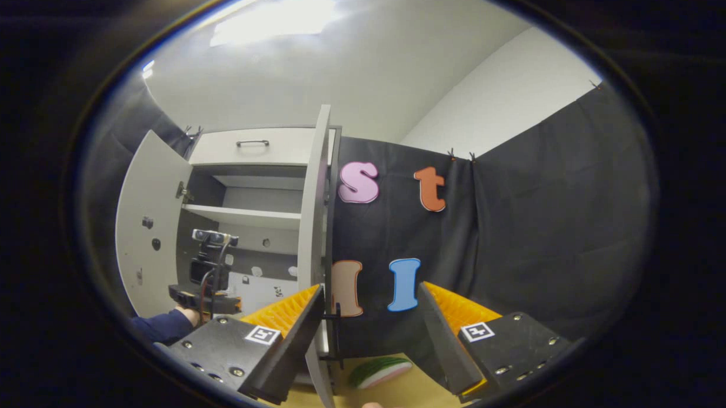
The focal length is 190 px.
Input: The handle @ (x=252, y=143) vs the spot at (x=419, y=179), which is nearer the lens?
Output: The handle @ (x=252, y=143)
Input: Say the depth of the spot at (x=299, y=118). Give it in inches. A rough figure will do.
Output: 78 inches
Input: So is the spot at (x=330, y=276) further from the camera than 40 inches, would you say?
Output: Nope
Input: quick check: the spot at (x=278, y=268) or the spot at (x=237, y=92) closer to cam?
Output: The spot at (x=278, y=268)
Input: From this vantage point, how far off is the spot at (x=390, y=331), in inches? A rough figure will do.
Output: 28 inches
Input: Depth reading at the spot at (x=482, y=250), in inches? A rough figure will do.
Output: 32 inches
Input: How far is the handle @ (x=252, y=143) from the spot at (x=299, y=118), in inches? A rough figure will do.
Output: 72 inches
